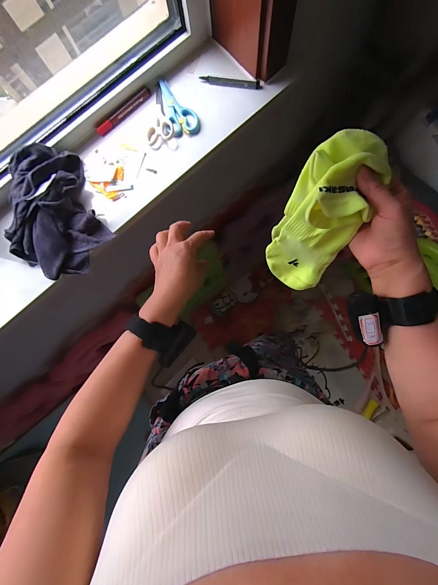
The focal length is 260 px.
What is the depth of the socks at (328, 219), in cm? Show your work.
Edges: (369, 131), (288, 287)
Physical size across the view ≈ 22.9 cm
Size in pixels = √((369 - 288)² + (287 - 131)²) = 176 px
Depth = focal length × physical size / size in pixels = 260 × 22.9 / 176 = 33.8 cm
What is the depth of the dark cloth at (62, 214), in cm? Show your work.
Edges: (53, 148), (53, 281)
Physical size across the view ≈ 23.0 cm
Size in pixels = 281 - 148 = 133 px
Depth = focal length × physical size / size in pixels = 260 × 23.0 / 133 = 45.0 cm
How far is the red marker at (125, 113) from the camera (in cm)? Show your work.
Edges: (97, 133), (150, 89)
Physical size across the view ≈ 13.0 cm
Size in pixels = √((150 - 97)² + (133 - 89)²) = 69 px
Depth = focal length × physical size / size in pixels = 260 × 13.0 / 69 = 49.0 cm
